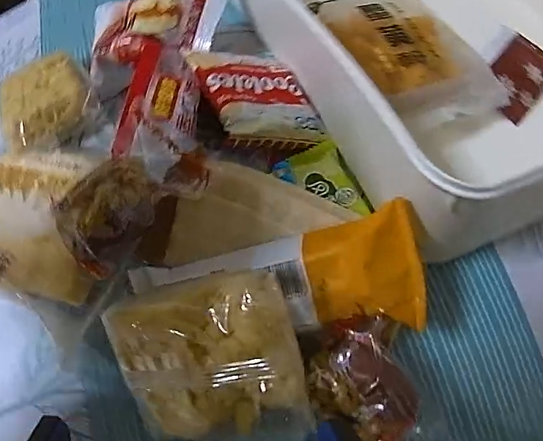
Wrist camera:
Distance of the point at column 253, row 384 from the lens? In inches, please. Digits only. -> 6.3
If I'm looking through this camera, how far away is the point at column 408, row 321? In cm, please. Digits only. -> 17.9
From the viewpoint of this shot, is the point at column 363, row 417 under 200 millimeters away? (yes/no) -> yes
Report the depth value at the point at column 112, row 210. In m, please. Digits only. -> 0.201
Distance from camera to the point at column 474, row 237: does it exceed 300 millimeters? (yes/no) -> no
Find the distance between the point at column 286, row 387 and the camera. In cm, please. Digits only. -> 15.7
